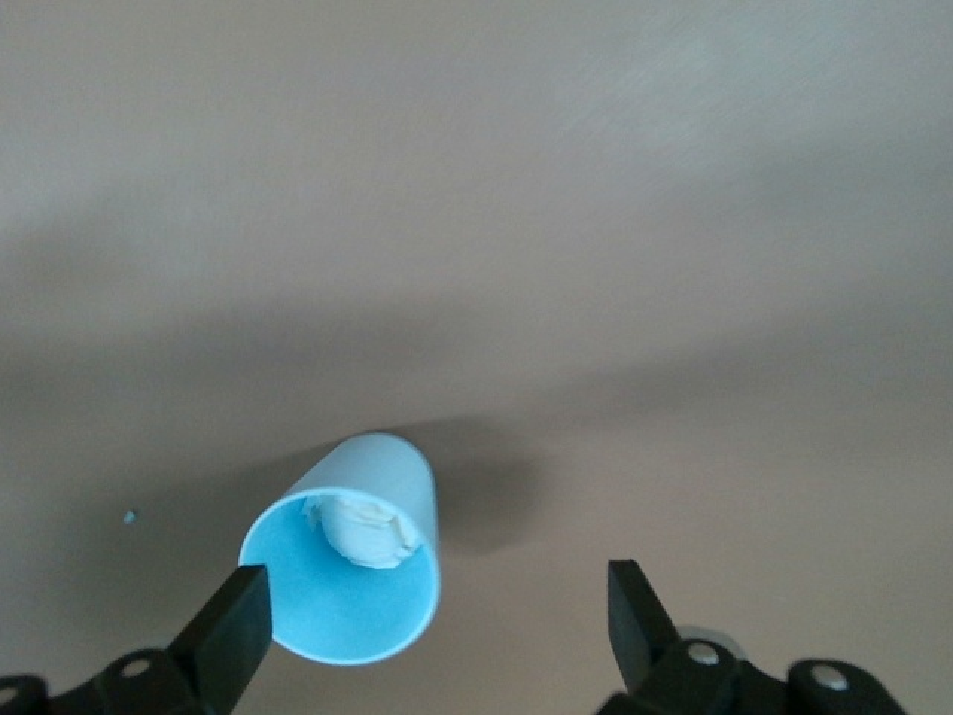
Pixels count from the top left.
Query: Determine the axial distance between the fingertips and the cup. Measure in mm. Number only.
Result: 74
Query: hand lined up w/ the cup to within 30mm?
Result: no
